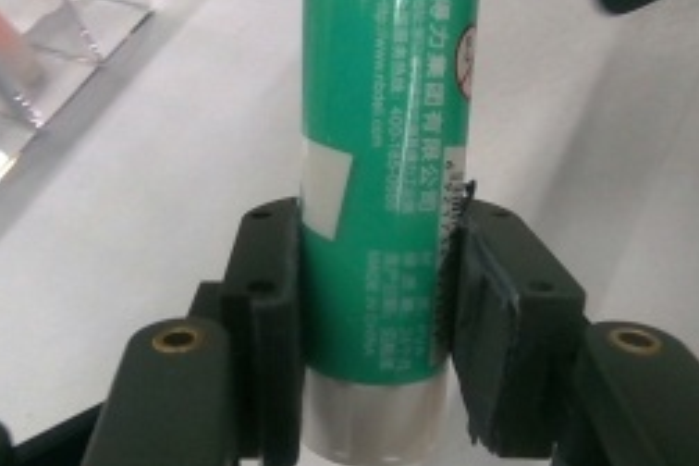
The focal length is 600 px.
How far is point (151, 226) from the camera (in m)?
0.21
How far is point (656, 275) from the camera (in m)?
0.17
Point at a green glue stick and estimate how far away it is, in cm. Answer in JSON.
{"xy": [386, 23], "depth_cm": 7.0}
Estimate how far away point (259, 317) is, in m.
0.07
